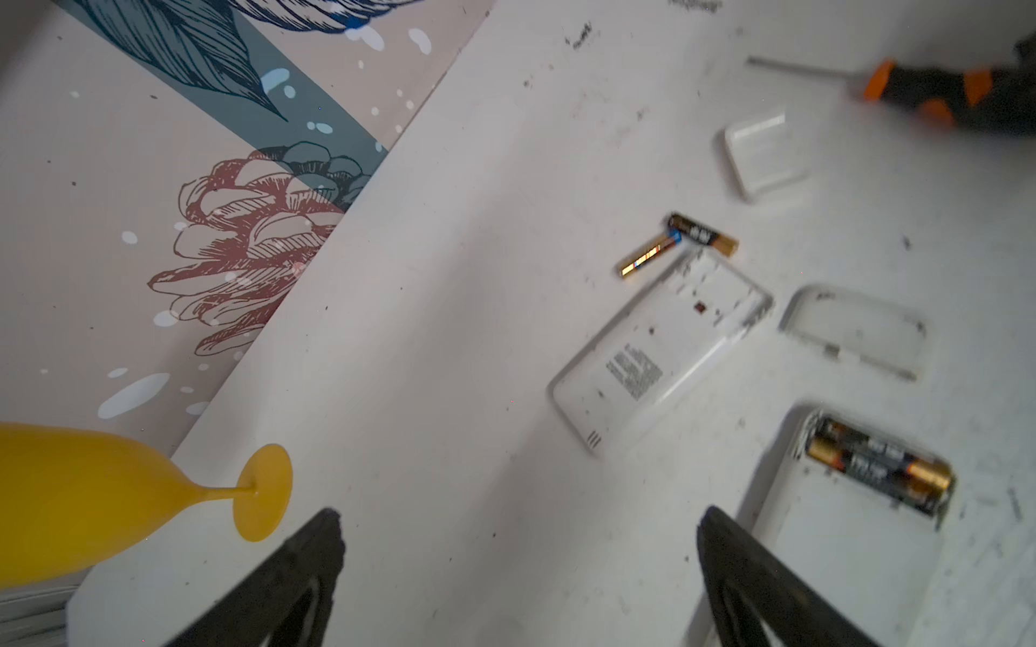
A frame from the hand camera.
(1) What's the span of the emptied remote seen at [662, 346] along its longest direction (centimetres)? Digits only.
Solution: 12.7
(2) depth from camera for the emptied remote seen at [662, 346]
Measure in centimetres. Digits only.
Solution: 20.5
